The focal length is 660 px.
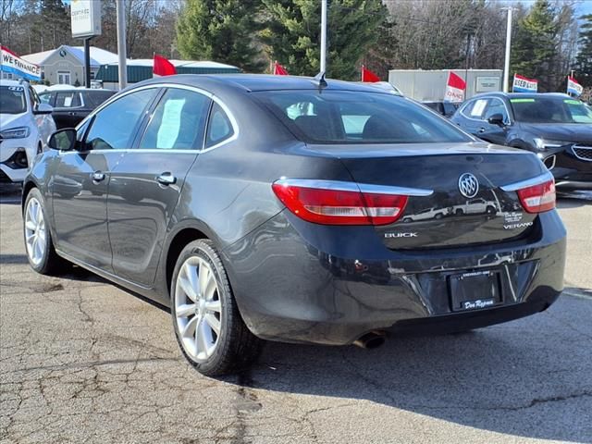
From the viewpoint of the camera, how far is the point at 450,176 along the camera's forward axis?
10.3 feet

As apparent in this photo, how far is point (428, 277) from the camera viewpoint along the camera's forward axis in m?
3.02

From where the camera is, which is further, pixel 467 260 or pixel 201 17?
pixel 201 17

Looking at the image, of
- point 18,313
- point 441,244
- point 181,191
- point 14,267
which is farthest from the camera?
point 14,267

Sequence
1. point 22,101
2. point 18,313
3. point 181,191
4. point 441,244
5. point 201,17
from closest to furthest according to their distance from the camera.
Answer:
1. point 441,244
2. point 181,191
3. point 18,313
4. point 22,101
5. point 201,17

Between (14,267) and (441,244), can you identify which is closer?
(441,244)

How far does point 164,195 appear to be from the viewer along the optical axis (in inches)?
149

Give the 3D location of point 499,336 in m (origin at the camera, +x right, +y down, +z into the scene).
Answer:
(1.31, 0.74, 4.27)

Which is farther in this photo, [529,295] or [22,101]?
[22,101]

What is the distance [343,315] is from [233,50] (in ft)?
137

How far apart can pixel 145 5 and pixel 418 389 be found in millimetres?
72212

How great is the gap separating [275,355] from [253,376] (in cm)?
32

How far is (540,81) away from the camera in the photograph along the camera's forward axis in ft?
237

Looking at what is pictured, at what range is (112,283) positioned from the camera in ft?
17.7

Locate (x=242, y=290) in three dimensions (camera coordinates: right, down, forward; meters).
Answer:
(-0.26, 0.33, 3.20)

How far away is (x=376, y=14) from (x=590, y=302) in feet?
129

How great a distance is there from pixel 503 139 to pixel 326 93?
24.1ft

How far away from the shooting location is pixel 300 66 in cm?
3991

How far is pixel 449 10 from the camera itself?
6469 cm

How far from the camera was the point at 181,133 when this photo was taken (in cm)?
395

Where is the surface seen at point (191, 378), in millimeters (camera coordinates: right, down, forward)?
(-559, 842, 3547)

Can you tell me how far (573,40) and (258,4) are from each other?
48.3 meters

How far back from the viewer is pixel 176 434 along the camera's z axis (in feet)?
9.66
